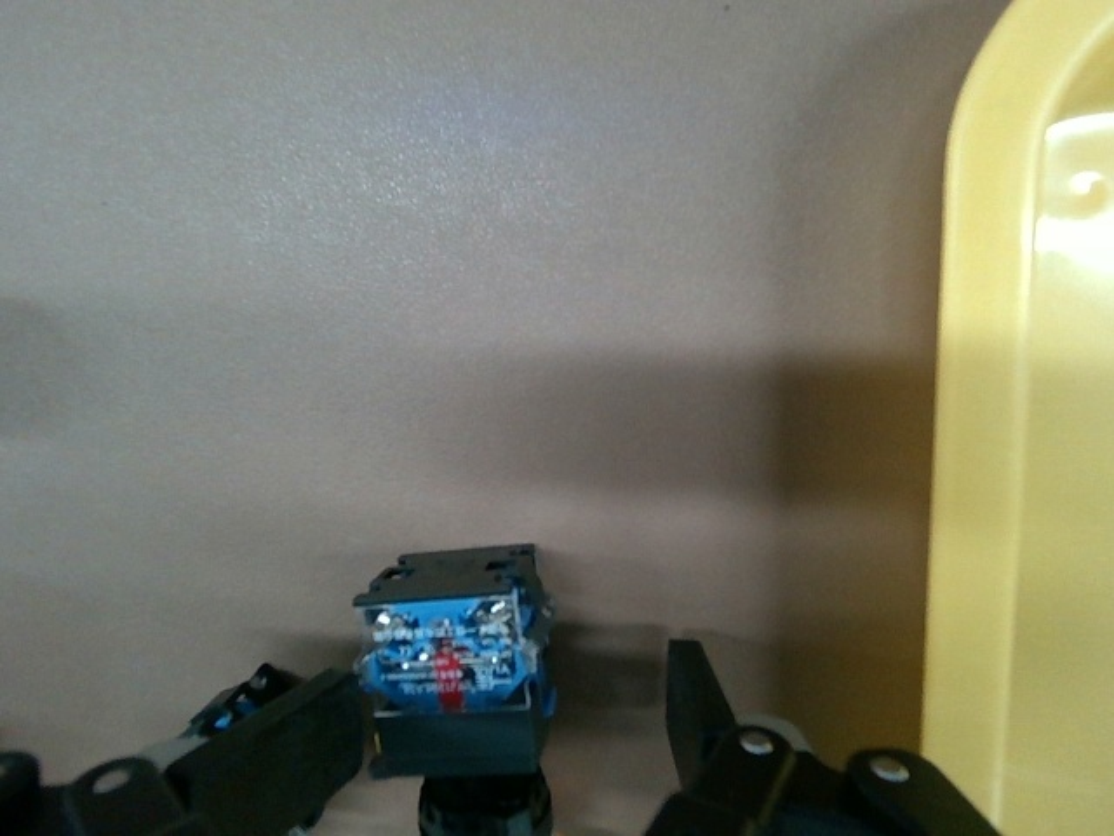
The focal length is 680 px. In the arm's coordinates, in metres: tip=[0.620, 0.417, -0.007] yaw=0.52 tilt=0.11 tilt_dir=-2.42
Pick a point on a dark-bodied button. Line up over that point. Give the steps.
Dark-bodied button: at (455, 662)
Going straight down, the gripper lands at: (517, 666)
Error right in the picture ≈ -0.008 m
Error up in the picture ≈ 0.017 m
Picture right, in the arm's axes = (cos(yaw), sin(yaw)) = (cos(0.52), sin(0.52)) = (0.868, 0.497)
Picture up, in the arm's axes = (-sin(yaw), cos(yaw)) = (-0.497, 0.868)
Move = error right * picture right + error up * picture up = -0.008 * (0.868, 0.497) + 0.017 * (-0.497, 0.868) = (-0.015, 0.011) m
Target = tip + move = (0.620, 0.417) + (-0.015, 0.011) = (0.605, 0.428) m
Length of the move = sqrt((-0.015)^2 + 0.011^2) = 0.019 m
Already lined up (within 0.02 m)? 0.019 < 0.02, so yes
